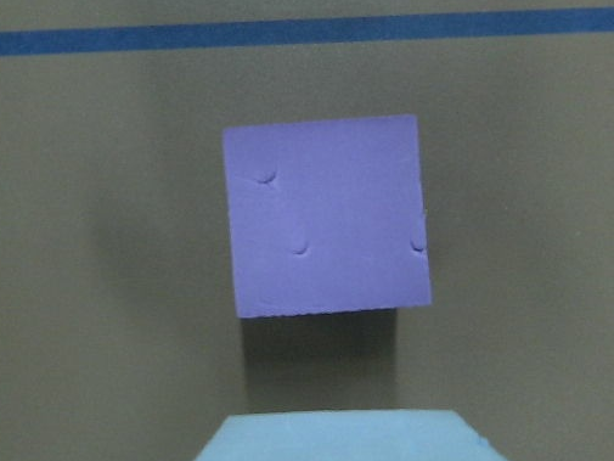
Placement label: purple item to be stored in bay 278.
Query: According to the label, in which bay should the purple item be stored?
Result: The purple item should be stored in bay 278.
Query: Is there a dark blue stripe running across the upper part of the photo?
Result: Yes, there is.
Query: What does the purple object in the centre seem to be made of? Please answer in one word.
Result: Foam
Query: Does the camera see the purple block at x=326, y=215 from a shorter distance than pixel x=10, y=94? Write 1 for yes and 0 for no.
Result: 1
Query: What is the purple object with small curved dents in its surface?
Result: It is a purple block with a square face.
